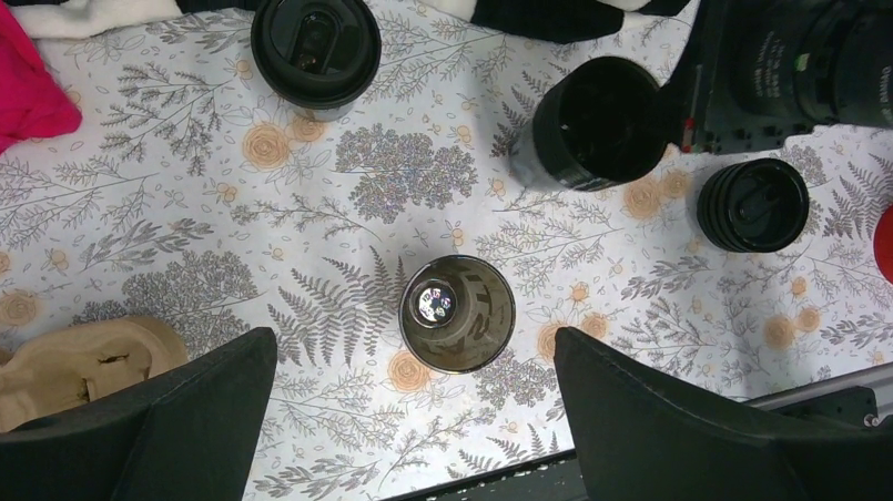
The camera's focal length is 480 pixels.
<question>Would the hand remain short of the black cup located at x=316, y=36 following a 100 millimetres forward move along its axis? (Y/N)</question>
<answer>Y</answer>
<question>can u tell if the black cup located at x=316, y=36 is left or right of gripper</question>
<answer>left</answer>
